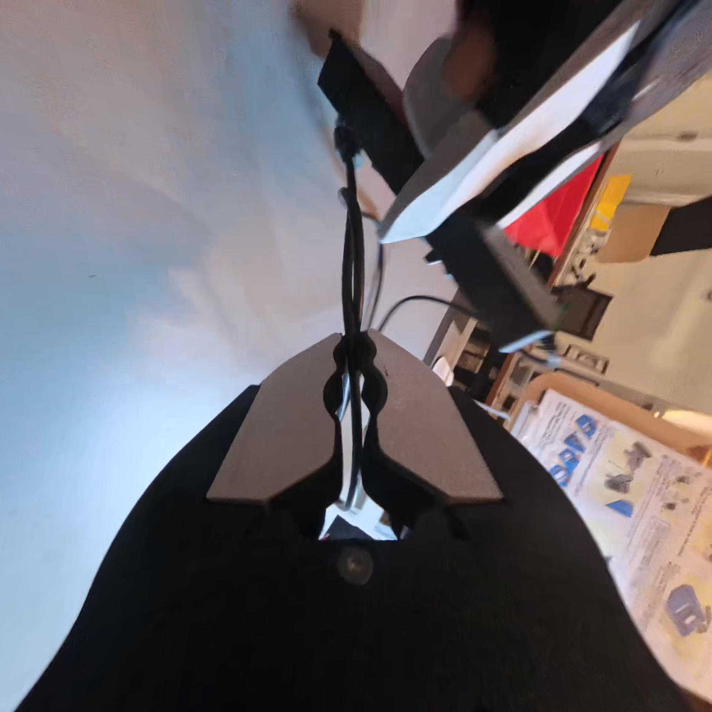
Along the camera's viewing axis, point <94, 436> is 14.3cm out.
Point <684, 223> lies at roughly 147.6cm from the camera.
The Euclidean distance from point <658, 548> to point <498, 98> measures 61.7cm.
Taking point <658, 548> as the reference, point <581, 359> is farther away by 207.5cm.
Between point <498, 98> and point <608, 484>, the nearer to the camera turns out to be point <498, 98>.
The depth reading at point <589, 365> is 246.3cm.
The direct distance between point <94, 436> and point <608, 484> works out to 59.4cm.
